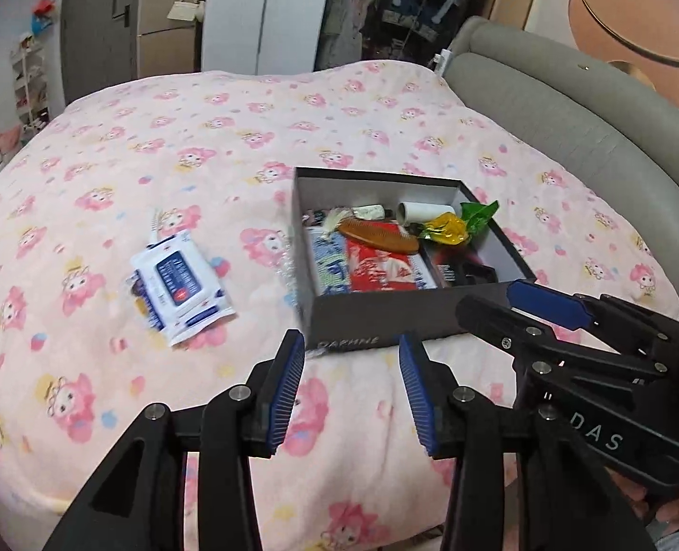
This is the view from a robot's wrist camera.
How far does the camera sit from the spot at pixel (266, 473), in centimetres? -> I'd say 23.0 centimetres.
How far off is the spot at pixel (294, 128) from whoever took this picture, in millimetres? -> I'd say 688 millimetres.
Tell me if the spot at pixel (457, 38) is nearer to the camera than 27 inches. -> no
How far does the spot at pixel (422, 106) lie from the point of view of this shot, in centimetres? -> It's roughly 83.1 centimetres from the lens.
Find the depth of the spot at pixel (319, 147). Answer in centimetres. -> Roughly 63.3 centimetres from the viewpoint.
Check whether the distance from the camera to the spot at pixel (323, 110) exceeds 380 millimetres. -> yes
